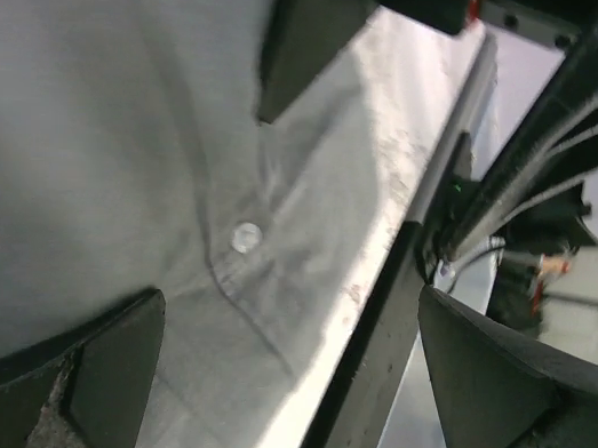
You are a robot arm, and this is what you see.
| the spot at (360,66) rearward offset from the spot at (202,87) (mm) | 117 |
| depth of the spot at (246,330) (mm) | 207 |
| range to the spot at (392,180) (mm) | 364 |
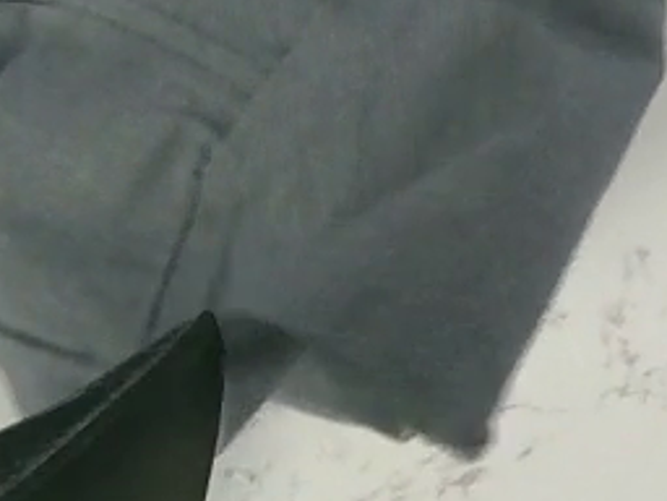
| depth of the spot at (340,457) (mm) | 360 |
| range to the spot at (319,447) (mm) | 358 |
